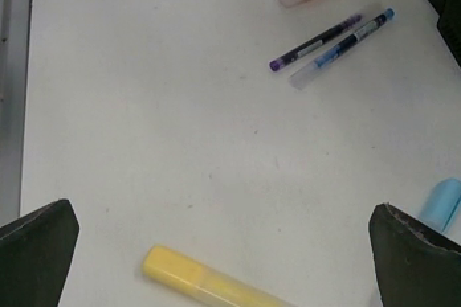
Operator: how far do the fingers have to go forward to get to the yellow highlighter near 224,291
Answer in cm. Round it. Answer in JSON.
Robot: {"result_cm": 7}
